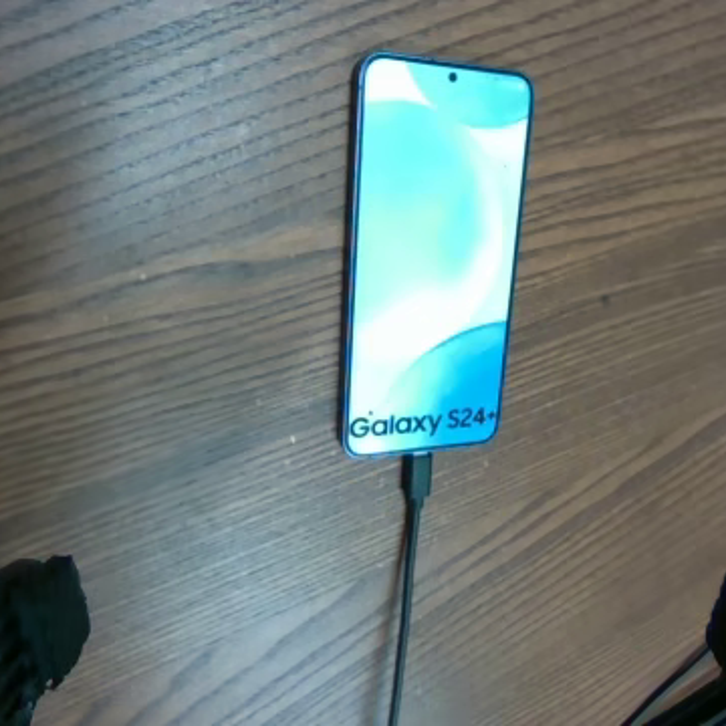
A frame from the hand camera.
Q1. What would a ruler say the phone located at [442, 111] is, lengthwise, in millimeters?
A1. 157 mm

